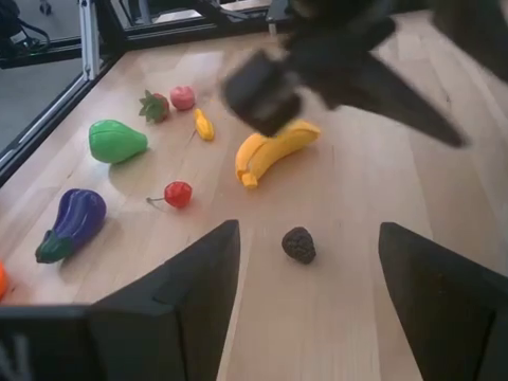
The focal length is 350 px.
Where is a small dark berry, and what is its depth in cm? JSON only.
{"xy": [296, 241], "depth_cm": 25.7}
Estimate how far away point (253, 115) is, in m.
0.184
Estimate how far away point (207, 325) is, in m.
0.074
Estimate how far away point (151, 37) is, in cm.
64.6
